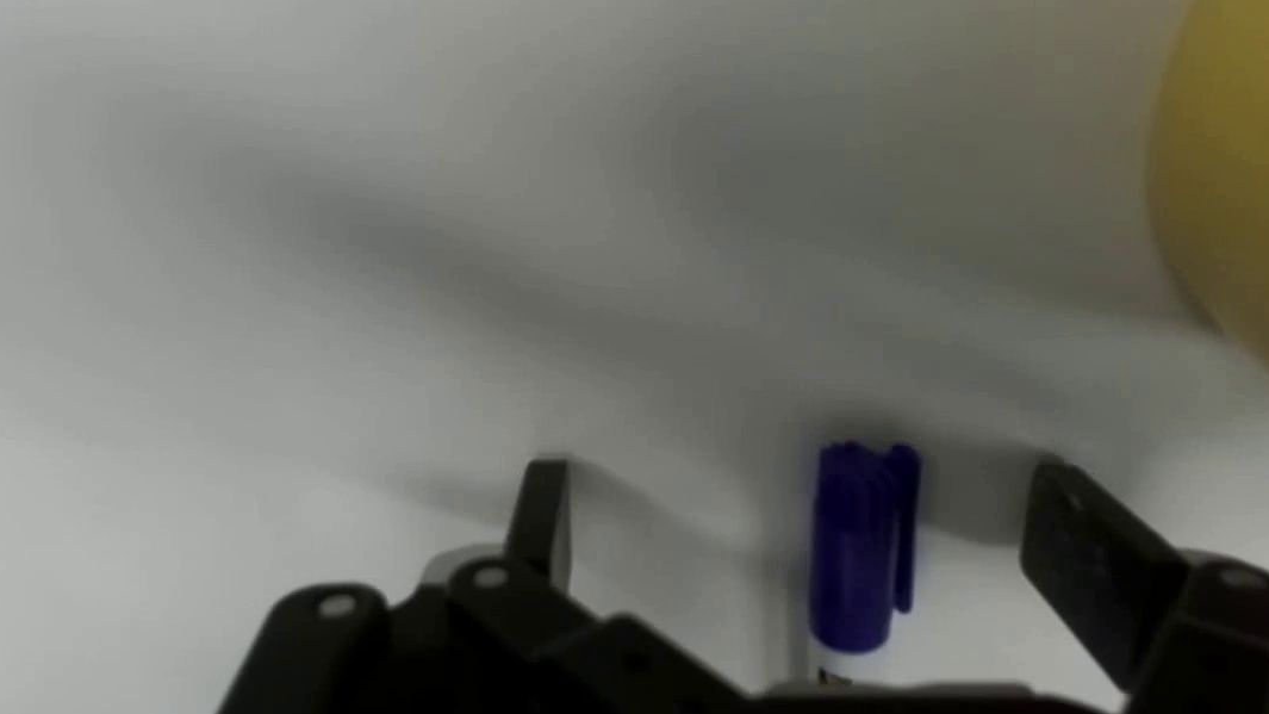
Query: Tell me the actual length of the blue cap.
Result: 0.039 m
